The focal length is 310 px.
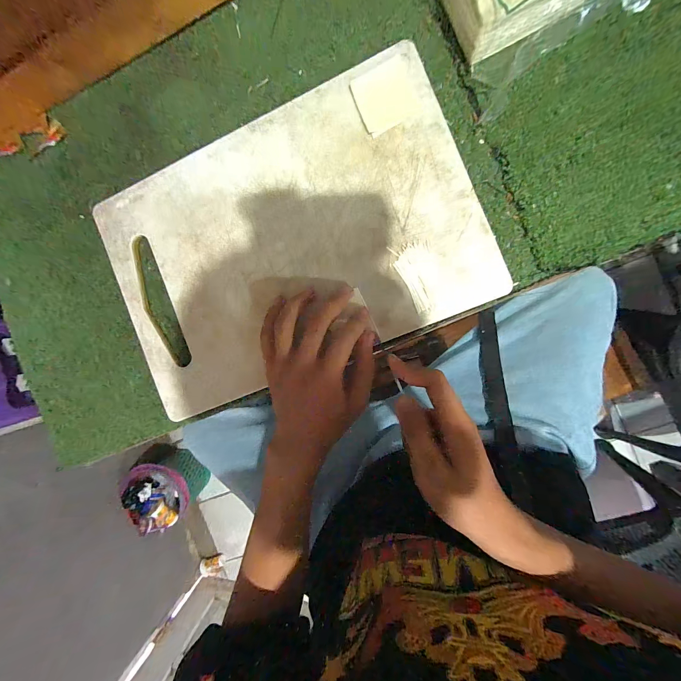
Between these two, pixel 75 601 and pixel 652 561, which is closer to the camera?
pixel 652 561

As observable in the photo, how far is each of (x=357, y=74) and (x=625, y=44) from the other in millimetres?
218

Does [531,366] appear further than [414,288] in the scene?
Yes

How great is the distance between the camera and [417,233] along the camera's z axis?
0.271 metres

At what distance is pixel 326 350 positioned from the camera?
9.79 inches

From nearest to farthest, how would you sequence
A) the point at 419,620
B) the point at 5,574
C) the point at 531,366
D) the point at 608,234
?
1. the point at 419,620
2. the point at 608,234
3. the point at 531,366
4. the point at 5,574

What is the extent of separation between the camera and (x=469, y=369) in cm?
46.6

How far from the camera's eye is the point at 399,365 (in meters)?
0.271

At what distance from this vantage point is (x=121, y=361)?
1.091 ft

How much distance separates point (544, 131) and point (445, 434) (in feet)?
0.876

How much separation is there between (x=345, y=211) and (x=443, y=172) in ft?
0.295

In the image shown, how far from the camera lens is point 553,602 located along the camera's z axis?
0.217m

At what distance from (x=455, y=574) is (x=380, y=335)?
0.688ft

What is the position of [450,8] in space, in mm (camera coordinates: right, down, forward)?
(94, -285, 265)

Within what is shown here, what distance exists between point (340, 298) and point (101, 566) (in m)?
1.607

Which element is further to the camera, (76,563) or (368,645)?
(76,563)

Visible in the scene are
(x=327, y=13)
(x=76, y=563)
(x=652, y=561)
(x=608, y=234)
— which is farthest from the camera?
(x=76, y=563)

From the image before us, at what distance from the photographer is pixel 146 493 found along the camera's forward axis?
119.4 cm

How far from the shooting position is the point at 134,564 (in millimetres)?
1313

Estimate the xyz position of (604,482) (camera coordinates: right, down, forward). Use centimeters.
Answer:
(100.1, 54.0, 117.4)

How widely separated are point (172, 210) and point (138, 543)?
63.56 inches

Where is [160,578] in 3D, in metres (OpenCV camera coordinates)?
(-0.817, 1.078, 1.403)

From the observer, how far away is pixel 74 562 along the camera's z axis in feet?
3.675
